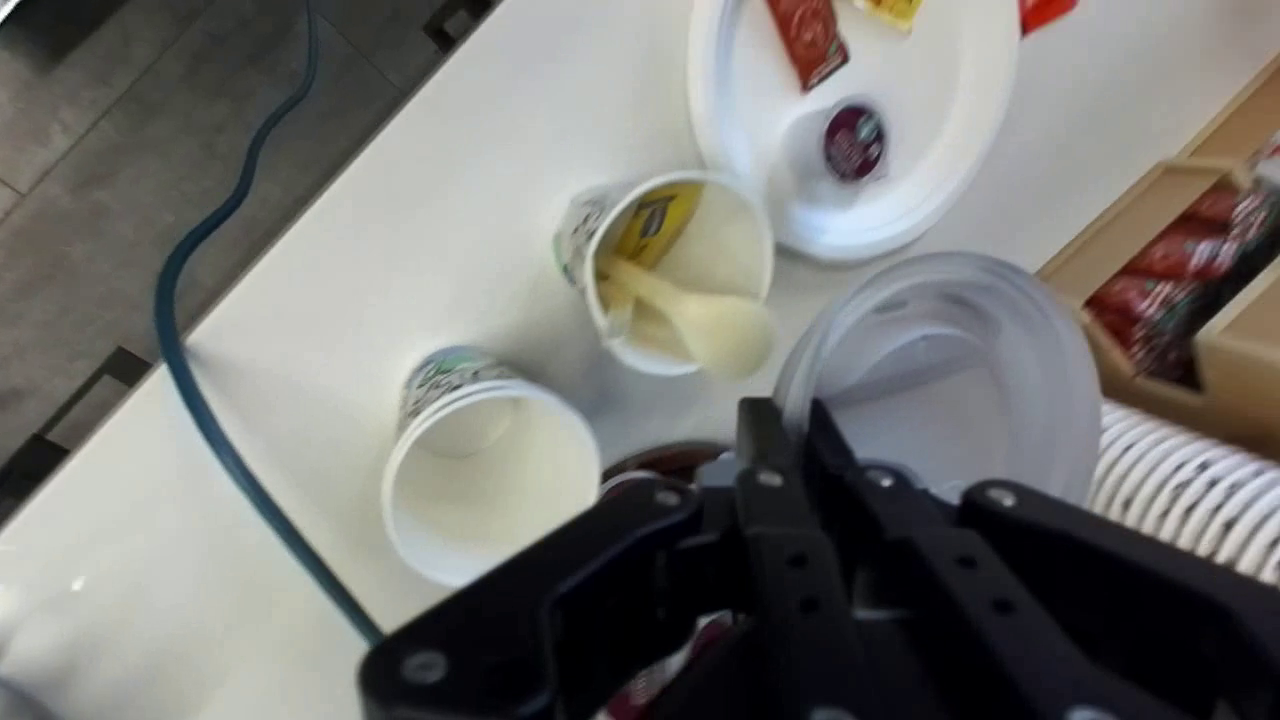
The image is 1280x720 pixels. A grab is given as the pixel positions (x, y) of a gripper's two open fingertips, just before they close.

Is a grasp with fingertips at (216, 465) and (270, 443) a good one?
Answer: Yes

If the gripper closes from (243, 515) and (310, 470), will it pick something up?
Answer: Yes

